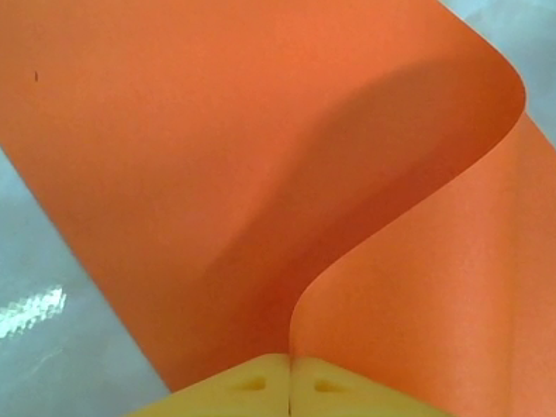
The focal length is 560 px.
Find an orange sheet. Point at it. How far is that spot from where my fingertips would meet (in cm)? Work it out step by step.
Where the fingertips would meet: pixel (291, 384), depth: about 9.4 cm
Orange sheet: pixel (190, 33), depth: about 11.1 cm
Forward = object depth - fingertip depth = 11.1 - 9.4 = 1.7 cm
Right of the fingertips: about -2.0 cm
Down from the fingertips: about -6.4 cm
Straight-line distance = sqrt(forward^2 + right^2 + down^2) = sqrt(1.7^2 + (-2.0)^2 + (-6.4)^2) = 6.9 cm
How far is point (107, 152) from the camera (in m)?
0.104
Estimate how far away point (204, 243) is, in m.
0.107
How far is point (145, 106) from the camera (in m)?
0.107
